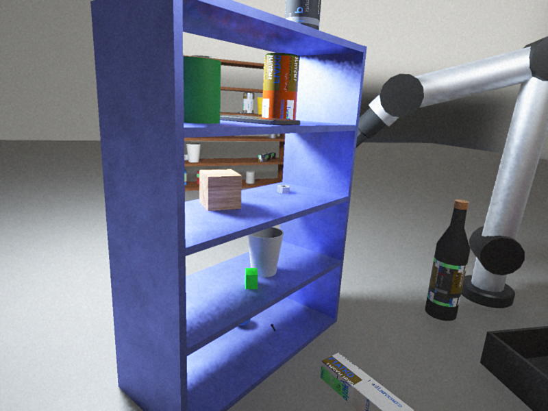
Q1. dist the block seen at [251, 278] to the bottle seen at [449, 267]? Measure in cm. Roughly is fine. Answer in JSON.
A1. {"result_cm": 51}

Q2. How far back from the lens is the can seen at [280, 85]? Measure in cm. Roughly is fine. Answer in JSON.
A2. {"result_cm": 67}

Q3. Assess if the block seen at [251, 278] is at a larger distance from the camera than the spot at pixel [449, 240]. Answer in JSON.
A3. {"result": false}

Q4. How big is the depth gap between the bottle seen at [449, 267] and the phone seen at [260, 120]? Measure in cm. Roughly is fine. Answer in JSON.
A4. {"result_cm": 29}

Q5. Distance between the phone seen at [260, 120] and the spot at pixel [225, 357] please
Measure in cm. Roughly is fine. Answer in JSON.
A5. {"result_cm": 46}

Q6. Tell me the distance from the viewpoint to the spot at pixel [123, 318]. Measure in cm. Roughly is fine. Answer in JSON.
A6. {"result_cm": 60}

